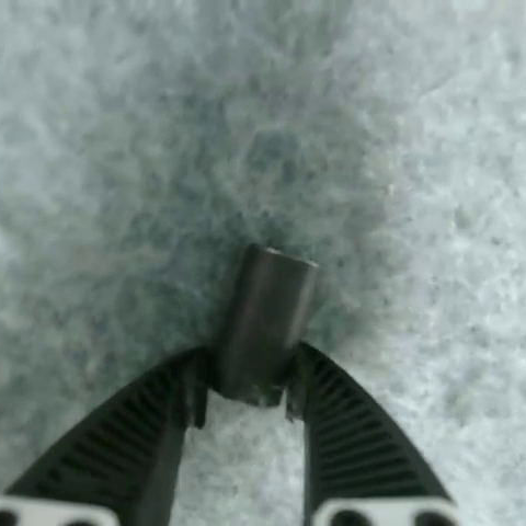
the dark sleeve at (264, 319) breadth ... 1.6 centimetres
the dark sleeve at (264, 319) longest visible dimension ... 3.4 centimetres
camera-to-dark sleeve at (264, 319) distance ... 10.2 centimetres
